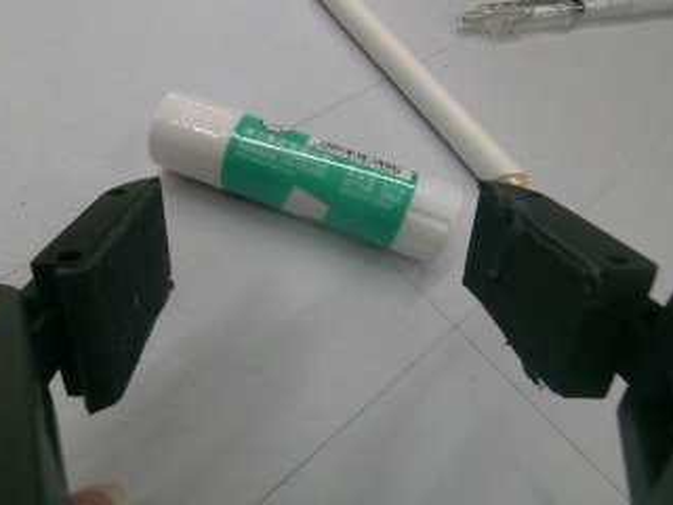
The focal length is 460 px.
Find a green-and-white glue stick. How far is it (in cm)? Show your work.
Location: (306, 175)
Edges: (152, 124), (452, 228)
Span in the image = √((452 − 152)² + (228 − 124)²) = 318 px
Actual span ≈ 9.5 cm
Depth = focal length × actual span ÷ span in the image = 460 × 9.5 ÷ 318 = 13.7 cm
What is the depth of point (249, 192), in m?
0.144
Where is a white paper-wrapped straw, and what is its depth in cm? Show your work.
Location: (415, 89)
Edges: (412, 103), (436, 80)
Span in the image = √((436 − 412)² + (103 − 80)²) = 33 px
Actual span ≈ 1.3 cm
Depth = focal length × actual span ÷ span in the image = 460 × 1.3 ÷ 33 = 18.1 cm
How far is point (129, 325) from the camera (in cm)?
8.6
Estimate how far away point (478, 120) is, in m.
0.186
